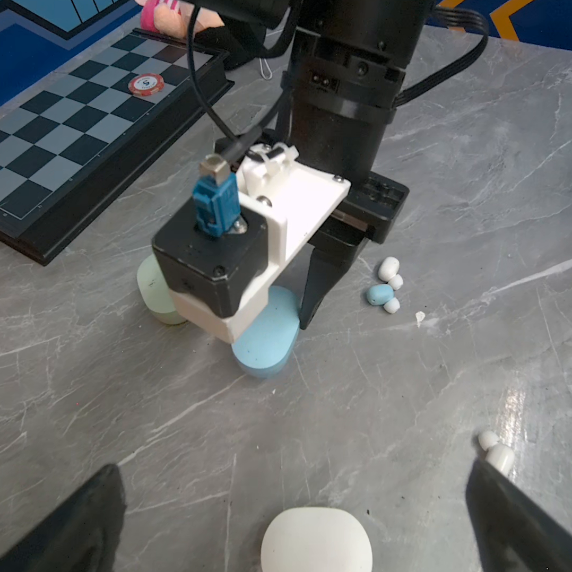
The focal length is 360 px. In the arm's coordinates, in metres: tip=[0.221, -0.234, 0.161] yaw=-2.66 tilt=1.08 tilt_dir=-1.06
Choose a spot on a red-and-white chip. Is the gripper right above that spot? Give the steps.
Red-and-white chip: pixel (147, 83)
Where the gripper would land: (304, 519)
Error right in the picture ≈ -0.171 m
Error up in the picture ≈ 0.398 m
Picture right, in the arm's axes = (cos(yaw), sin(yaw)) = (cos(-2.66), sin(-2.66)) = (-0.886, -0.463)
Picture up, in the arm's axes = (-sin(yaw), cos(yaw)) = (0.463, -0.886)
Move = error right * picture right + error up * picture up = -0.171 * (-0.886, -0.463) + 0.398 * (0.463, -0.886) = (0.336, -0.273) m
New position = tip + move = (0.221, -0.234) + (0.336, -0.273) = (0.557, -0.507) m
Length of the move = sqrt(0.336^2 + (-0.273)^2) = 0.433 m
Lined up (within 0.02 m)? 0.433 >= 0.02, so no
